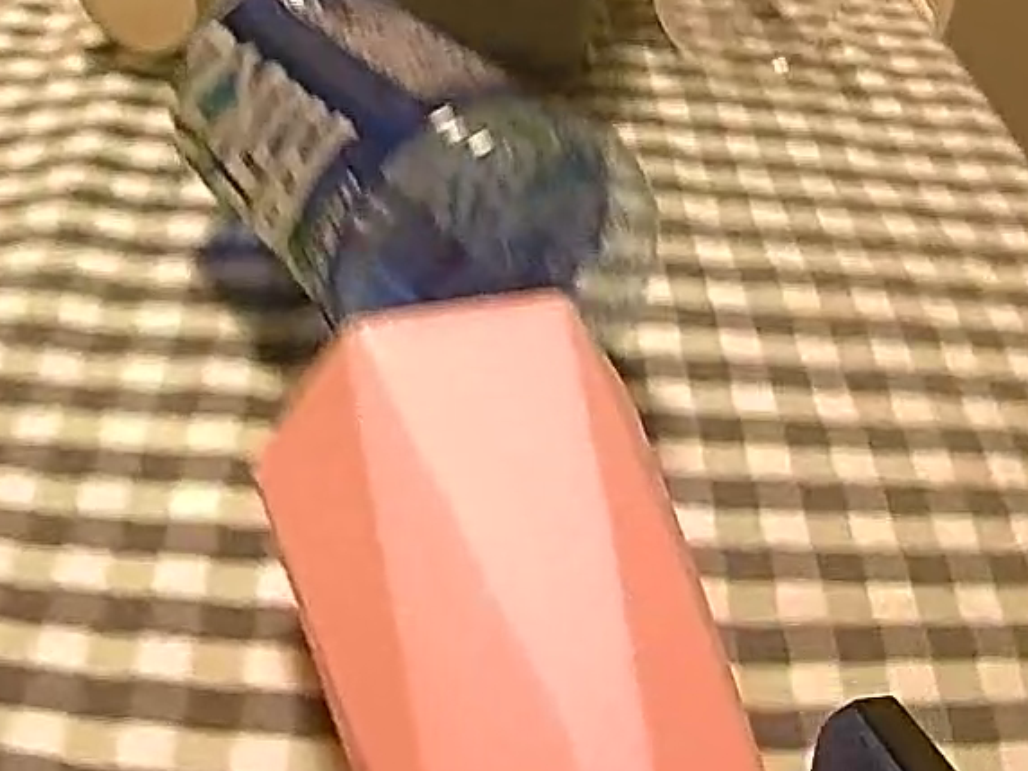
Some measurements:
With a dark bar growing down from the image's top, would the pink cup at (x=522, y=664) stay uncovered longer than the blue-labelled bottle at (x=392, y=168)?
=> yes
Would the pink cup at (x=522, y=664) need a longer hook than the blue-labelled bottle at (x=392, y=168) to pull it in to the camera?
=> no
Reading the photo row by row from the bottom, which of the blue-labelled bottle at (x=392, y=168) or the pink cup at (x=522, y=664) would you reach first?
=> the pink cup
